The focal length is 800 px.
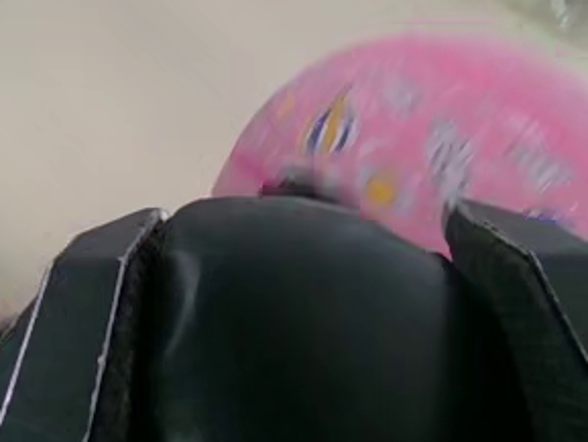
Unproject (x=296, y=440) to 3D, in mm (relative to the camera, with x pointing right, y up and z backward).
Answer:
(0, -19, -68)

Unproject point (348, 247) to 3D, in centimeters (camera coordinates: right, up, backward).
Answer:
(0.6, -0.3, -8.5)

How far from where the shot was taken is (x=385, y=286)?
0.081 m

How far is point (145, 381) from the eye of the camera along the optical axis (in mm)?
73

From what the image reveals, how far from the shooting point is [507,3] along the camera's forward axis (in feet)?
2.321

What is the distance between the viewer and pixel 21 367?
0.215ft

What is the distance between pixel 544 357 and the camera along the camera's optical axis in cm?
7.2

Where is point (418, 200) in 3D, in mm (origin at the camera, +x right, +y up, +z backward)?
(40, 7, -258)

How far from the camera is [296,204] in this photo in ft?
0.307

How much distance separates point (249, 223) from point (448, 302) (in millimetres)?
23

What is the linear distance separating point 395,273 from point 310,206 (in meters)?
0.015

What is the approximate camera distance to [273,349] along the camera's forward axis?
0.073 meters

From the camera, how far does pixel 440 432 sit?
2.83 inches

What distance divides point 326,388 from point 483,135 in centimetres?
20.7

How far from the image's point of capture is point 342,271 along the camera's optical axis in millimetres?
81

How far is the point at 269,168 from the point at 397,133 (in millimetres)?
48
